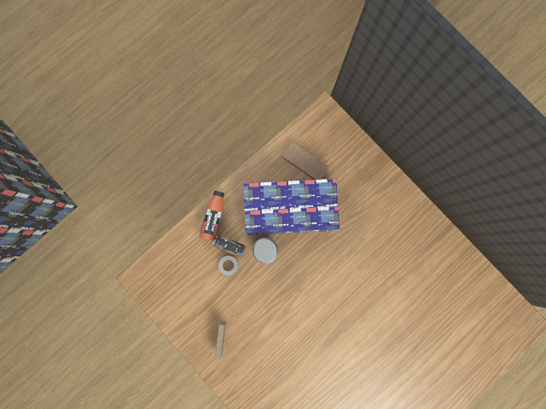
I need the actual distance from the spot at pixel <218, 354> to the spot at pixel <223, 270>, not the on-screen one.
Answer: 8.7 inches
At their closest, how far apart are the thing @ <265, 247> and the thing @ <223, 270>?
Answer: 2.0 inches
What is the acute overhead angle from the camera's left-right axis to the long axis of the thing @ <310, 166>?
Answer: 36°
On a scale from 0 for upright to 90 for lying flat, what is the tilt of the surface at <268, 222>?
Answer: 90°
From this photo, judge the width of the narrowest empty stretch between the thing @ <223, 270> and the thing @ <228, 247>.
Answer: 0.3 inches
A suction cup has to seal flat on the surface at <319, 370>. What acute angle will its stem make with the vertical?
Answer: 0°
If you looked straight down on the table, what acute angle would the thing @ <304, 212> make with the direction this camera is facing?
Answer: 86°
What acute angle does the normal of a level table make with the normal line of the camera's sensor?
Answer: 6°
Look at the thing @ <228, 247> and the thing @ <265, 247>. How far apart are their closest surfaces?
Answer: 0.9 inches
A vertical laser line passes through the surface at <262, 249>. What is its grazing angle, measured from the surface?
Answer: 90°
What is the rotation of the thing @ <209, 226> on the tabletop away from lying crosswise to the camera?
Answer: 77°
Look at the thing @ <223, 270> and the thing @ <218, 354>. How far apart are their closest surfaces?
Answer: 5.1 inches
